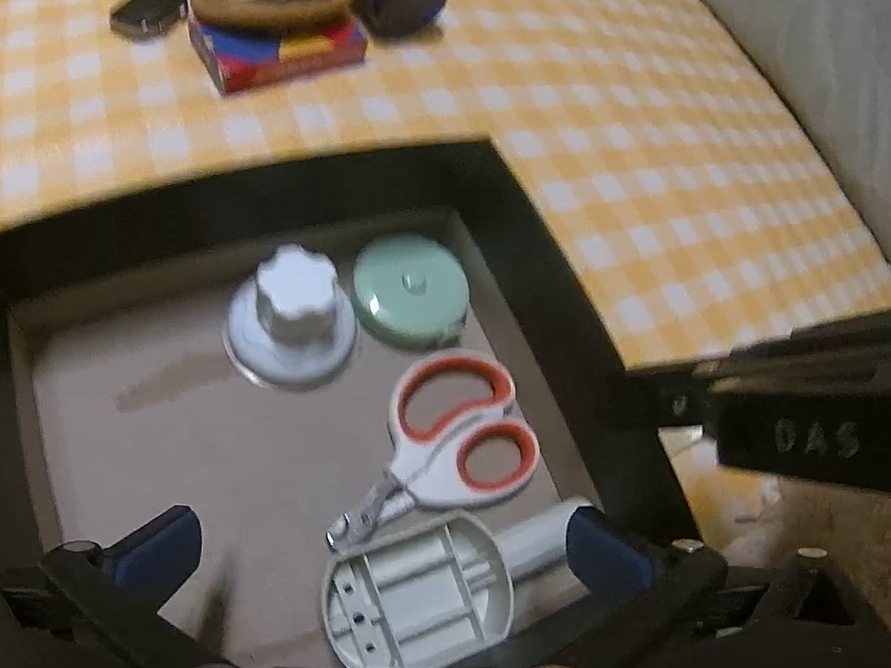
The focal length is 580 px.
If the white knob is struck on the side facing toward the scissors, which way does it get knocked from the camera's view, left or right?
Left.
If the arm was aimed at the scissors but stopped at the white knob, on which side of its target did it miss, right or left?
Left.
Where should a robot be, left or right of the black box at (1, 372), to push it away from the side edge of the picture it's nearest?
Left.
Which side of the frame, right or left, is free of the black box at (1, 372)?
Right.
